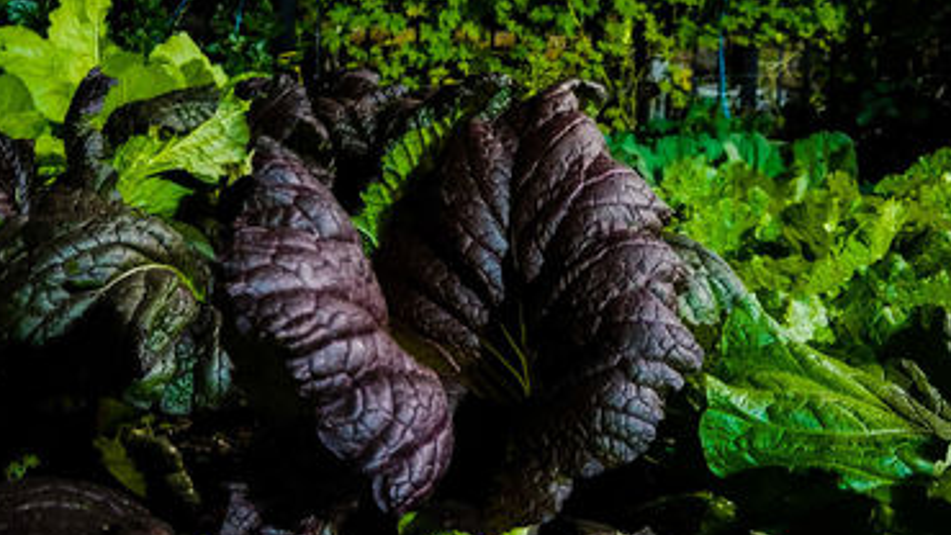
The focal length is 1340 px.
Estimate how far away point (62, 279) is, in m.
0.984
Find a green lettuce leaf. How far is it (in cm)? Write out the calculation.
Position in the image: (810, 412)
Edges: (705, 379), (934, 448)
Apparent size = sqrt((934 - 705)^2 + (448 - 379)^2) = 239 px
Actual size ≈ 17.5 cm
Depth = focal length * actual size / apparent size = 1340 * 17.5 / 239 = 98.1 cm
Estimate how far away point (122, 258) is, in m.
1.013
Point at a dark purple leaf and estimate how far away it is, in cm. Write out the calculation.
Position in the image: (541, 294)
Edges: (505, 114), (582, 474)
Apparent size = sqrt((582 - 505)^2 + (474 - 114)^2) = 368 px
Actual size ≈ 28.9 cm
Depth = focal length * actual size / apparent size = 1340 * 28.9 / 368 = 105.2 cm
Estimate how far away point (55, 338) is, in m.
0.976
